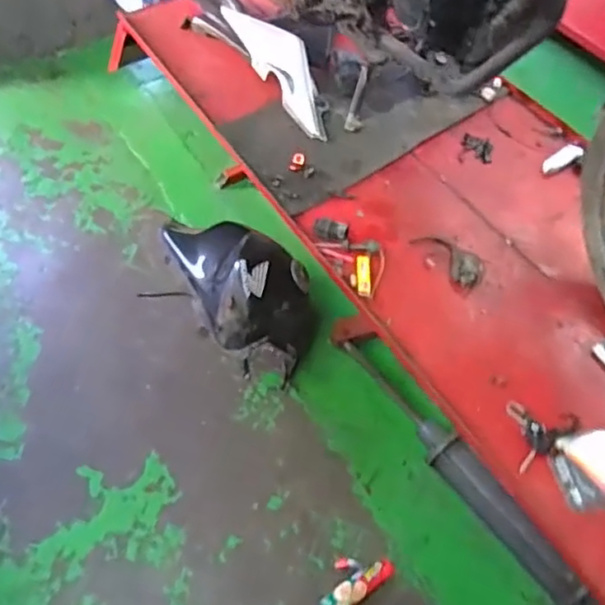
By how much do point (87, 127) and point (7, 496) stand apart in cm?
127.3

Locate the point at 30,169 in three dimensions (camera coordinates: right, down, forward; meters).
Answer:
(-0.922, -0.452, 2.051)

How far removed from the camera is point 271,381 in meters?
1.61

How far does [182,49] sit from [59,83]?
2.673ft

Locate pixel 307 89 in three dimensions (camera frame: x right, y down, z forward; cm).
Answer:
(1.3, -50.8, 144.0)

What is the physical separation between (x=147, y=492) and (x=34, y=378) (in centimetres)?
44.0

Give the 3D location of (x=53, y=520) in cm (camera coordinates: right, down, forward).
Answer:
(-57.3, 50.2, 142.7)

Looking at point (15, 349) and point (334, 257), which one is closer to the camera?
point (334, 257)

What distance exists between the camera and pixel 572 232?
4.217 feet

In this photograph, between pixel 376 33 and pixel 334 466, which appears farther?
pixel 334 466

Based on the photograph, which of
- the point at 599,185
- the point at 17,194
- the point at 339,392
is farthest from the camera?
the point at 17,194

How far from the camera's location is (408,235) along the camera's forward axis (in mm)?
1259

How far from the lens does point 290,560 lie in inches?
54.64

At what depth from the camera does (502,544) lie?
1.37 metres

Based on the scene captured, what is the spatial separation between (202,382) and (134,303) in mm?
334

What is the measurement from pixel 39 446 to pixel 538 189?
4.324 feet

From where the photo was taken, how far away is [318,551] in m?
1.40

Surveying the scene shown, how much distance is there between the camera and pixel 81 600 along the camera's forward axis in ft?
4.33

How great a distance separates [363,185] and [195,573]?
0.93 metres

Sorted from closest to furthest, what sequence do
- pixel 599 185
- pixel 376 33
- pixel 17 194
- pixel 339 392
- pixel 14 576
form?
pixel 599 185, pixel 376 33, pixel 14 576, pixel 339 392, pixel 17 194

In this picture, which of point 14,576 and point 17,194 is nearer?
point 14,576

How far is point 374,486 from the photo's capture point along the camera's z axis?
1482 millimetres

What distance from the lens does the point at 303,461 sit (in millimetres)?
1520
